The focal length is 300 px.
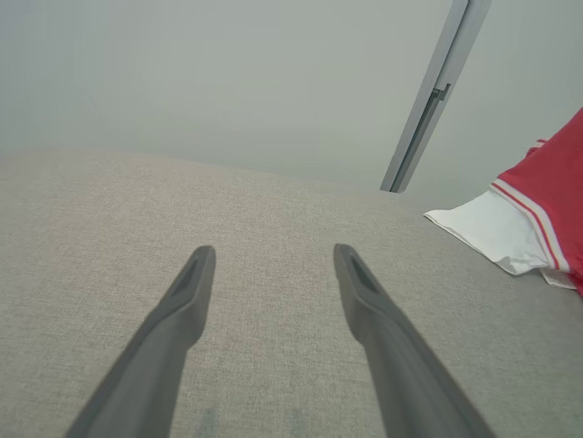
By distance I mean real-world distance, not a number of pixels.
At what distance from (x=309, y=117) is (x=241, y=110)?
14.7 centimetres

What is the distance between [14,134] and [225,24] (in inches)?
21.18

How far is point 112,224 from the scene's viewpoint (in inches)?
10.22

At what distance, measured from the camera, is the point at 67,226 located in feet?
0.82

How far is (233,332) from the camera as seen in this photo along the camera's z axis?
0.19 metres

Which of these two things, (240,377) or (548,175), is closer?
(240,377)

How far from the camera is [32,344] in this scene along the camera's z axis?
16.2cm

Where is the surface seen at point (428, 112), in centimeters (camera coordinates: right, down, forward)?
(30.4, -23.5, 67.8)

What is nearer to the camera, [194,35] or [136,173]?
[136,173]

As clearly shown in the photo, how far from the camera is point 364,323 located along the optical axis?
7.6cm

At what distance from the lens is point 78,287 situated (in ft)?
0.65

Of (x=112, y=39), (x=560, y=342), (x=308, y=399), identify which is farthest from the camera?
(x=112, y=39)

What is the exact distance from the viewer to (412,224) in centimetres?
36.4

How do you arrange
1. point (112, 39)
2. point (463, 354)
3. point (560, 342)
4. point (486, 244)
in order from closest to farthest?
point (463, 354) < point (560, 342) < point (486, 244) < point (112, 39)

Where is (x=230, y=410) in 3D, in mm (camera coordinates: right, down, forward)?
(-34, 106, 156)

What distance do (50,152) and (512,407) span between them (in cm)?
54.5

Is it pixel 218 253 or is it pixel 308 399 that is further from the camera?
pixel 218 253

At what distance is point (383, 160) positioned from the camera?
0.72m

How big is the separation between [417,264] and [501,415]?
5.38 inches

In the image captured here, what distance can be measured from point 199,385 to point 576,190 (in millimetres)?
409

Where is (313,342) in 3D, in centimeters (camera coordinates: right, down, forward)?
(1.5, 8.4, 19.8)

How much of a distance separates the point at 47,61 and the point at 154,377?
76.8 cm

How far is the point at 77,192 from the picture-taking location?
297mm
